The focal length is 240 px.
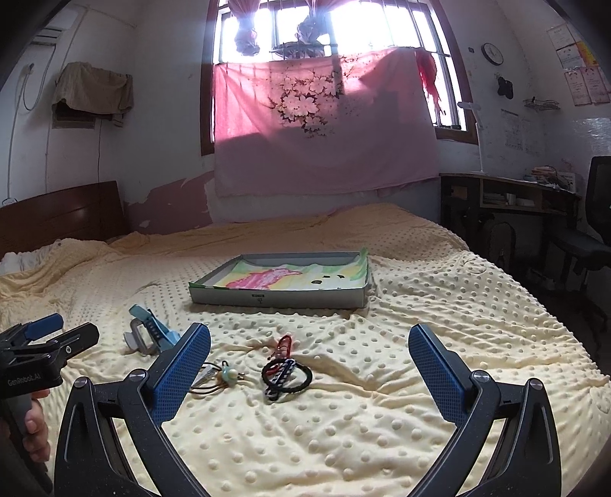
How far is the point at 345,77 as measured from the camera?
42.29 inches

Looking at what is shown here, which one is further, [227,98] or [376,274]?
[227,98]

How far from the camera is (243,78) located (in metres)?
1.15

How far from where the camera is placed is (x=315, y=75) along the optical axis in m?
1.09

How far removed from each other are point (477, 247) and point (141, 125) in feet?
7.64

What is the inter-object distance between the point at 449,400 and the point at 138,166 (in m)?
2.03

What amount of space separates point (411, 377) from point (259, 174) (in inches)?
51.77

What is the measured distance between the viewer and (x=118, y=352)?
10.03 inches

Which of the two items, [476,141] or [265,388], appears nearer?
[265,388]

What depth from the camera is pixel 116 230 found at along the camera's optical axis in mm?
1377

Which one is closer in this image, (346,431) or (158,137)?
(346,431)

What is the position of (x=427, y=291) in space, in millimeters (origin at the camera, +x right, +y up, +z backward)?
(212, -59, -373)

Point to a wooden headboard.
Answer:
(57, 218)

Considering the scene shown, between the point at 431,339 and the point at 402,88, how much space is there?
1495 mm

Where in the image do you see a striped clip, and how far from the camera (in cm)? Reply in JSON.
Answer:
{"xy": [285, 377], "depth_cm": 24.0}

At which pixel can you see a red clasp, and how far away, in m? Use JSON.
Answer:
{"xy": [283, 343], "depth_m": 0.294}

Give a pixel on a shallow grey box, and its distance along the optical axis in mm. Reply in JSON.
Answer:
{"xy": [279, 296], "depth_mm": 389}

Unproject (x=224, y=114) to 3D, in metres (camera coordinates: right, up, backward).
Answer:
(-0.527, 0.907, -1.222)

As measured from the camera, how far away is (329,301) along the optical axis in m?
0.37

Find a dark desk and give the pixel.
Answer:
[512, 199]

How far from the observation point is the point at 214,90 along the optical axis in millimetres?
1177

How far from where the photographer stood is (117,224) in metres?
1.39
